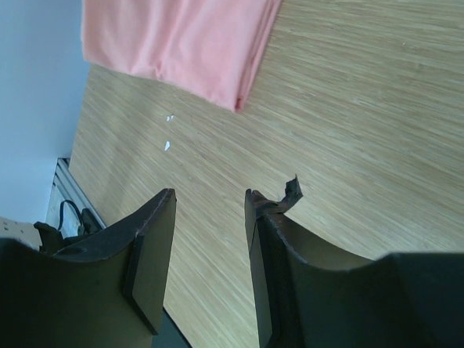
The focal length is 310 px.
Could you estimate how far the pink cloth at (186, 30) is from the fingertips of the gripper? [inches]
12.9 in

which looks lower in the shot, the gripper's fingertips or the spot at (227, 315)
the spot at (227, 315)

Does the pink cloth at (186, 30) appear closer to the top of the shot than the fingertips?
yes

